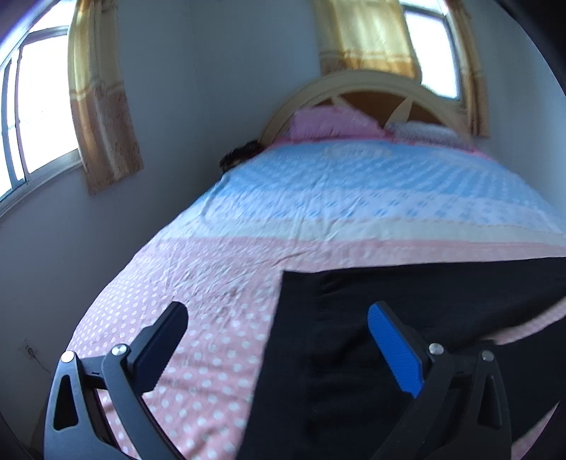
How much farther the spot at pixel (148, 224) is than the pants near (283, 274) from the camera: 0.904 m.
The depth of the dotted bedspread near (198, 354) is 0.212 m.
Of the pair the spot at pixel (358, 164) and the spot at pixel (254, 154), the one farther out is the spot at pixel (254, 154).
